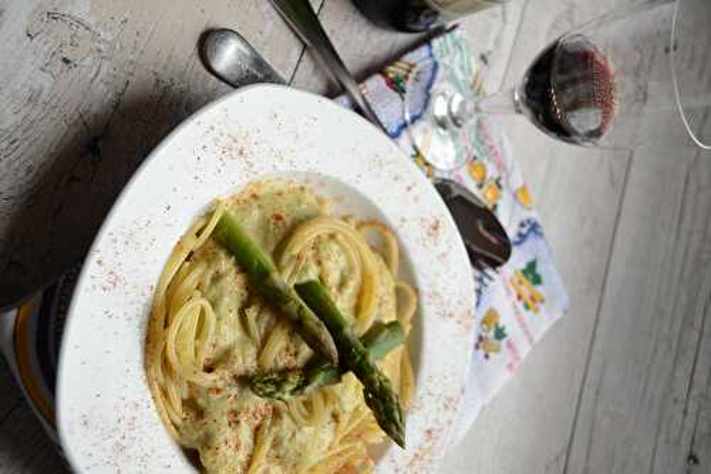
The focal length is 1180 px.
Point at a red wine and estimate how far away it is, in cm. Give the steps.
Pixel: (570, 91)
Edges: (565, 39), (578, 143)
Apparent size = √((578 - 565)² + (143 - 39)²) = 105 px
Real size ≈ 7.0 cm
Depth = focal length × real size / apparent size = 1180 × 7.0 / 105 = 78.7 cm
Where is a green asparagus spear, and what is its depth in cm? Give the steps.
Pixel: (357, 362)
Edges: (307, 282), (404, 446)
Apparent size = √((404 - 307)² + (446 - 282)²) = 191 px
Real size ≈ 11.6 cm
Depth = focal length × real size / apparent size = 1180 × 11.6 / 191 = 71.7 cm
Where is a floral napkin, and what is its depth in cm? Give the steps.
Pixel: (502, 192)
Edges: (425, 44), (519, 363)
Apparent size = √((519 - 425)² + (363 - 44)²) = 333 px
Real size ≈ 25.4 cm
Depth = focal length × real size / apparent size = 1180 × 25.4 / 333 = 90.0 cm
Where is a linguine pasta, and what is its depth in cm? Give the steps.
Pixel: (260, 340)
Edges: (232, 471), (312, 192)
Apparent size = √((312 - 232)² + (471 - 192)²) = 290 px
Real size ≈ 17.6 cm
Depth = focal length × real size / apparent size = 1180 × 17.6 / 290 = 71.6 cm
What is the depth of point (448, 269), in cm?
78.7
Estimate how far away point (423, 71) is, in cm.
86.9
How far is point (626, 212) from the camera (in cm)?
101.9
